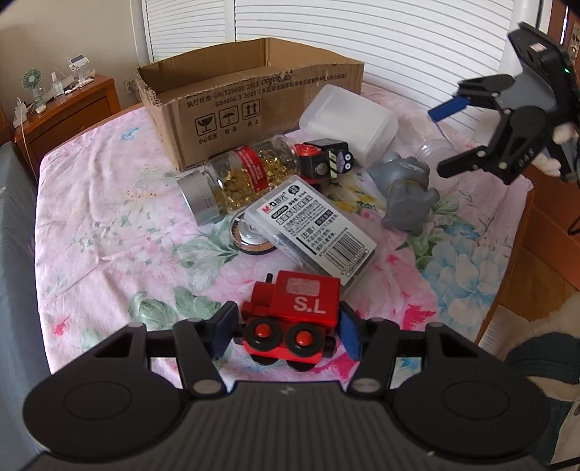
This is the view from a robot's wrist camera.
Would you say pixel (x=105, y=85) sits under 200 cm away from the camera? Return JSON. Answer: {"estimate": true}
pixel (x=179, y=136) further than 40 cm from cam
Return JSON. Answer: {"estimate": false}
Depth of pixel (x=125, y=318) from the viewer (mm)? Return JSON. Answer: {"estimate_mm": 157}
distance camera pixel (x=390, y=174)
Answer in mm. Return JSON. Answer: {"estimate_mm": 206}
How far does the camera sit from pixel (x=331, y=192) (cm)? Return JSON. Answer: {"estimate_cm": 23.3}
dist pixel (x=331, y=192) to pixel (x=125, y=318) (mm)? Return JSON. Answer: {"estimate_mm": 194}
